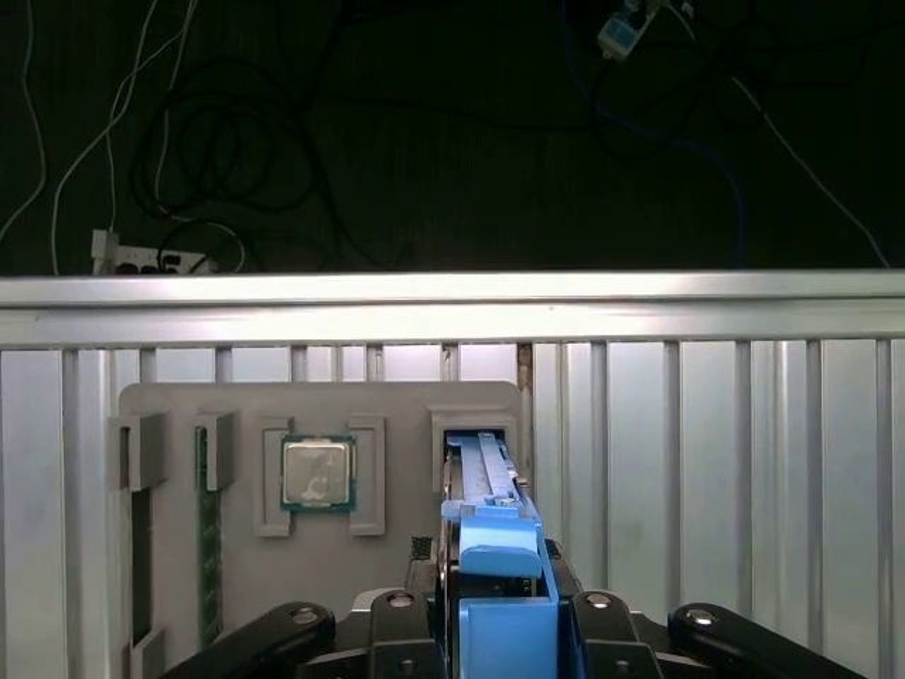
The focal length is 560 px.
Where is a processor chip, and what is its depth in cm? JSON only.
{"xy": [318, 463], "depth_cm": 27.6}
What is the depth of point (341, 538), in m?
0.286
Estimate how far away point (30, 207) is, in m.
1.116
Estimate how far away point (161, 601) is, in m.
0.282
